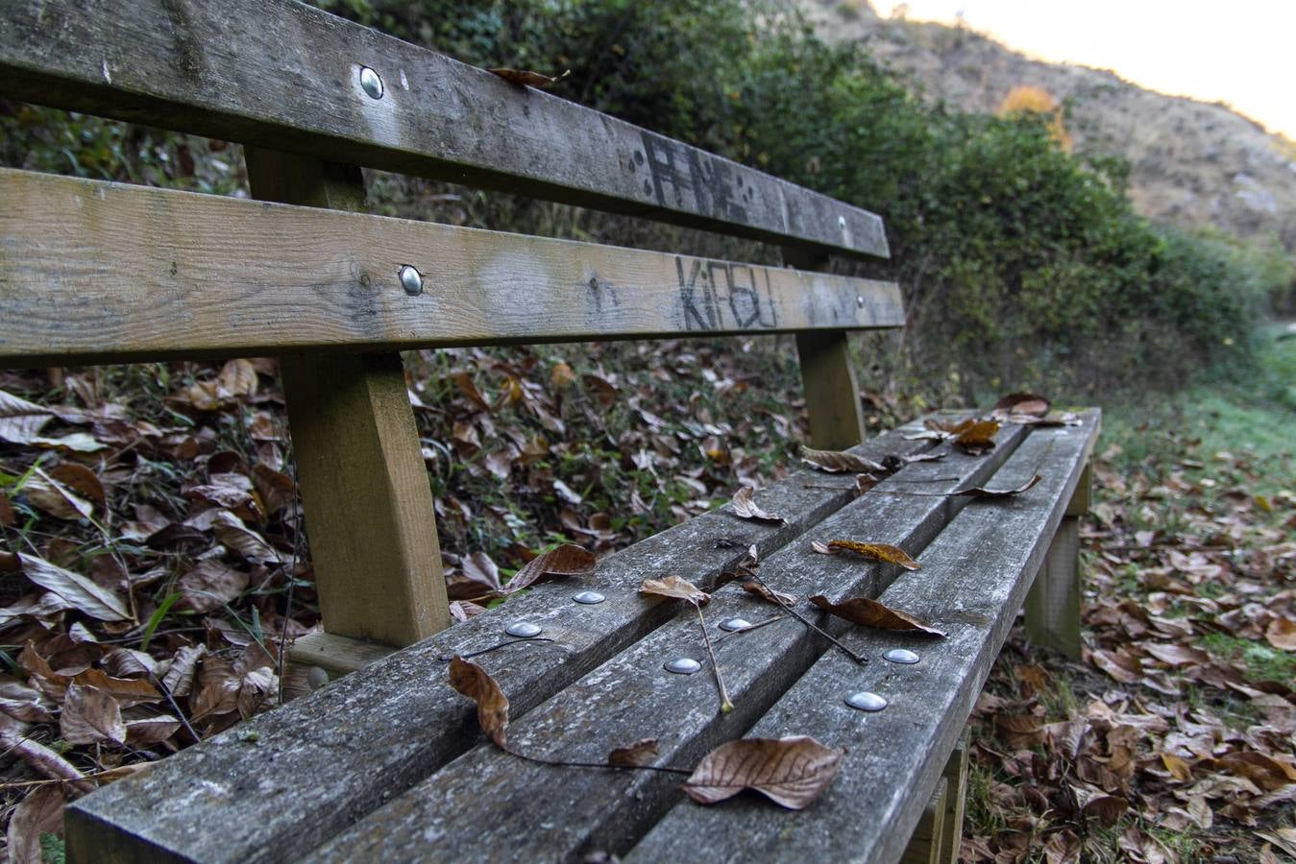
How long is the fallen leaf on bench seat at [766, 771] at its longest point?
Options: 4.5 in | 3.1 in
3.1 in

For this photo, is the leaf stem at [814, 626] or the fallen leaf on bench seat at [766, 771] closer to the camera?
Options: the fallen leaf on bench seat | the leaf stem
the fallen leaf on bench seat

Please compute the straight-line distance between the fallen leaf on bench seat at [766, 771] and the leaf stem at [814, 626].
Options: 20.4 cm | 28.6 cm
20.4 cm

